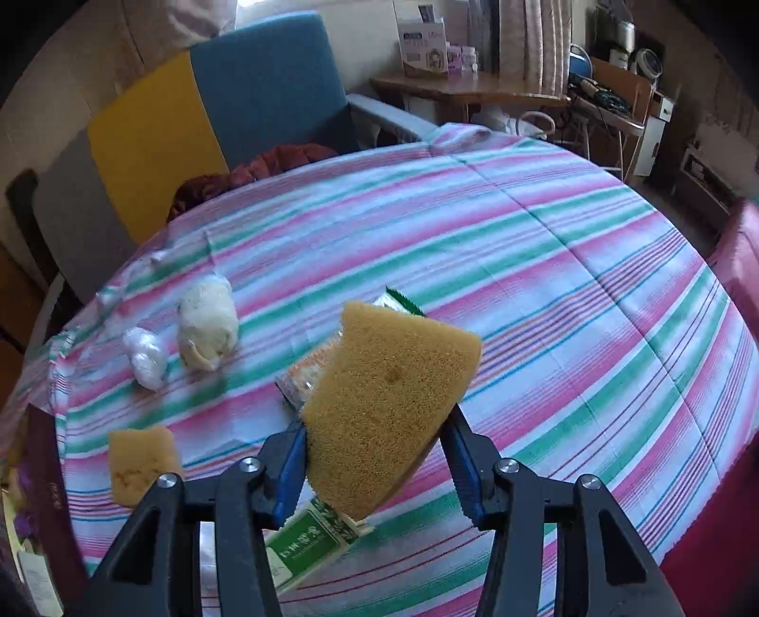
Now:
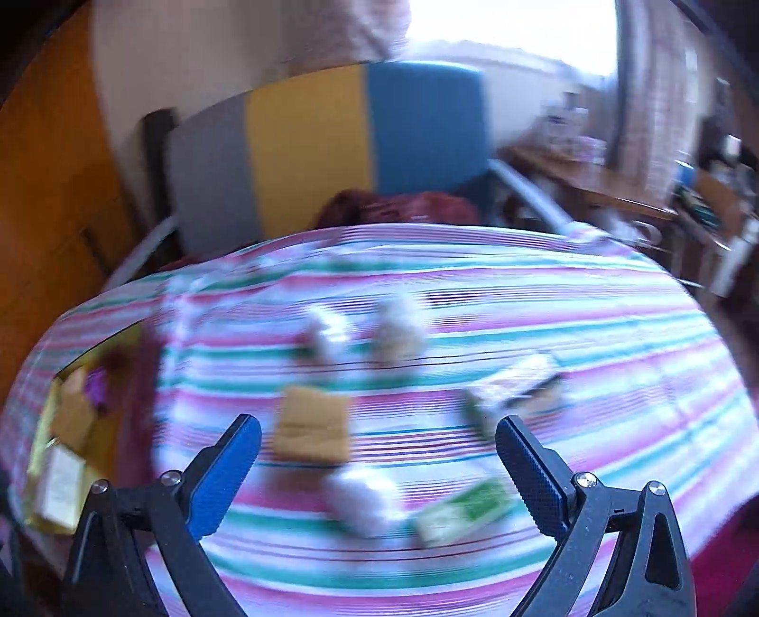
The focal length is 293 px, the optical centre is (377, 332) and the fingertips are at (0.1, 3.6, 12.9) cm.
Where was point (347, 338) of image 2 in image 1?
[157, 357]
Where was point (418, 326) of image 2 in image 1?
[219, 314]
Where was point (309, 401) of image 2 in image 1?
[124, 444]
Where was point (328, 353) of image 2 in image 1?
[144, 381]
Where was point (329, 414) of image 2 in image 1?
[141, 454]
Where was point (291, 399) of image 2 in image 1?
[113, 447]
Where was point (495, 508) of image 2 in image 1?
[335, 549]
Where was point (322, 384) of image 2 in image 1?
[150, 417]
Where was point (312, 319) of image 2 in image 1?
[127, 347]
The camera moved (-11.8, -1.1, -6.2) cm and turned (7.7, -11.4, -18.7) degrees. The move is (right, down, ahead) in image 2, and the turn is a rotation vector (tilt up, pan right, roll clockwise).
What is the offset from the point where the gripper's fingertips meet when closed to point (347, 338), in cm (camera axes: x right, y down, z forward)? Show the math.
In image 1: (157, 357)
Lens distortion: too large to triangulate
Depth ≈ 28.8 cm
Right of the camera = (x - centre x) × depth / focal length = (347 - 377) × 28.8 / 293 = -2.9 cm
Down from the camera = (y - centre y) × depth / focal length = (338 - 332) × 28.8 / 293 = 0.6 cm
Offset = (right, down, depth) - fingertips = (-2.9, 0.6, 28.8) - (0.1, 3.6, 12.9) = (-3.0, -3.0, 15.9) cm
Between the fingers? no
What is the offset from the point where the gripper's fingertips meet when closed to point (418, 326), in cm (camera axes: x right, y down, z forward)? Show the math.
In image 1: (219, 314)
Lens distortion: too large to triangulate
Depth ≈ 27.5 cm
Right of the camera = (x - centre x) × depth / focal length = (418 - 377) × 27.5 / 293 = 3.8 cm
Down from the camera = (y - centre y) × depth / focal length = (326 - 332) × 27.5 / 293 = -0.6 cm
Offset = (right, down, depth) - fingertips = (3.8, -0.6, 27.5) - (0.1, 3.6, 12.9) = (3.7, -4.2, 14.6) cm
Between the fingers? no
